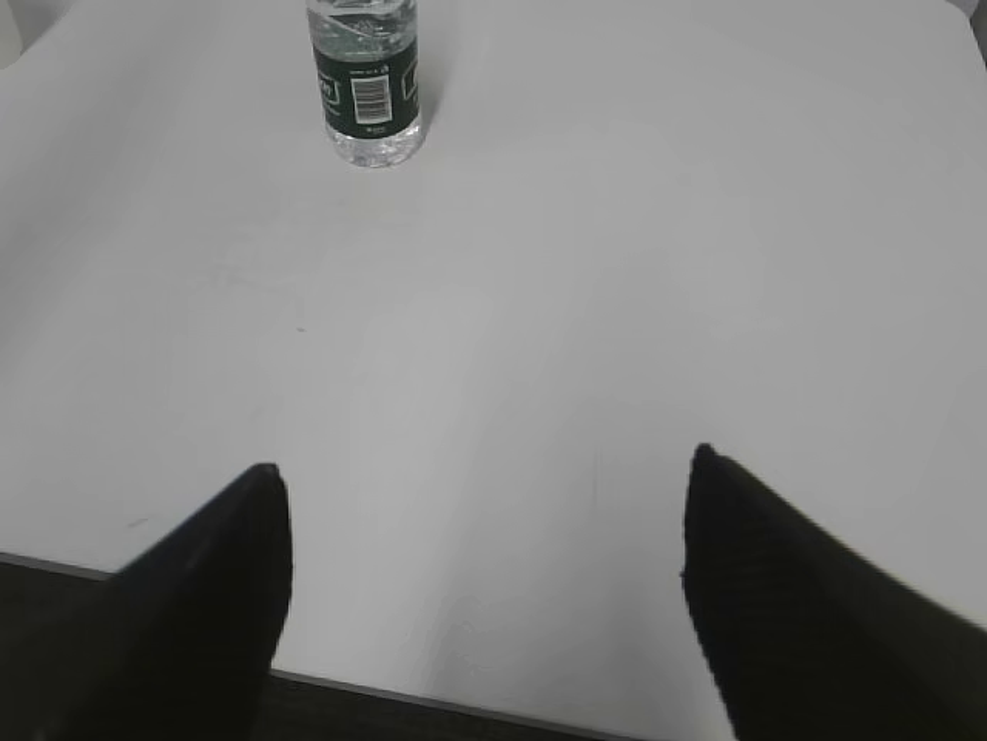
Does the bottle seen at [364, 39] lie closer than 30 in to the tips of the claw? yes
